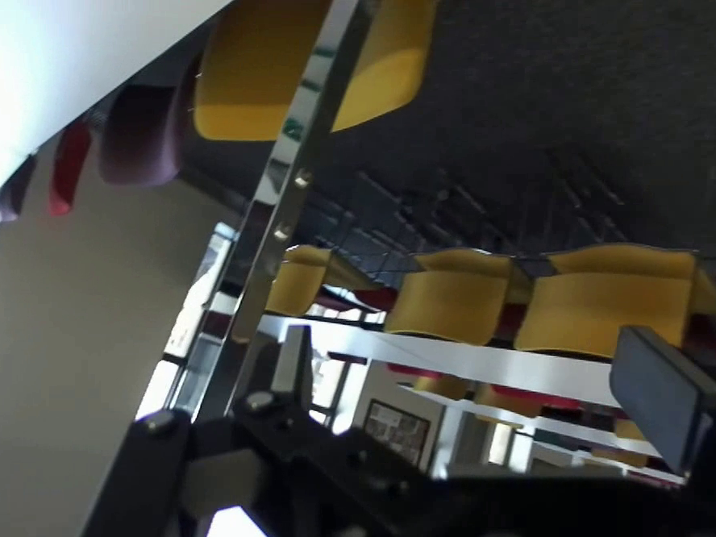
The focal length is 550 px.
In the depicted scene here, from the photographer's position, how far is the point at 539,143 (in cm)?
216.7

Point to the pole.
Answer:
(294, 147)

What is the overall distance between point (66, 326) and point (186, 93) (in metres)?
2.578

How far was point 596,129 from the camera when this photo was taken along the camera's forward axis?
1.985m

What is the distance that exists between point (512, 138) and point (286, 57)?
1503mm

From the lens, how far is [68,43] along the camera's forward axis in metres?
0.836

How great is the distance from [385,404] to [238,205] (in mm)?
1711

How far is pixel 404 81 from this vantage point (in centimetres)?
65.9

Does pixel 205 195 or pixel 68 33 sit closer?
pixel 68 33

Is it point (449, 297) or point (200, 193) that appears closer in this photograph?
point (449, 297)

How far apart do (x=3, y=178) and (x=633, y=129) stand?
2156mm

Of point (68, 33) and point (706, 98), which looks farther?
point (706, 98)

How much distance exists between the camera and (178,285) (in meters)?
3.635

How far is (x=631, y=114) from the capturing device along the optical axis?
1843 millimetres

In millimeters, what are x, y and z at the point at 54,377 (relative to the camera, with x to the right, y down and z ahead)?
(-1758, 634, 3167)

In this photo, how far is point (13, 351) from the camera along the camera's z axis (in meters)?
3.047

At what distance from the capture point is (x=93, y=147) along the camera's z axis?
329.0 centimetres

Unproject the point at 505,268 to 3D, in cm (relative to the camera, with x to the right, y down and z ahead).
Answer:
(56.7, 0.2, 213.6)
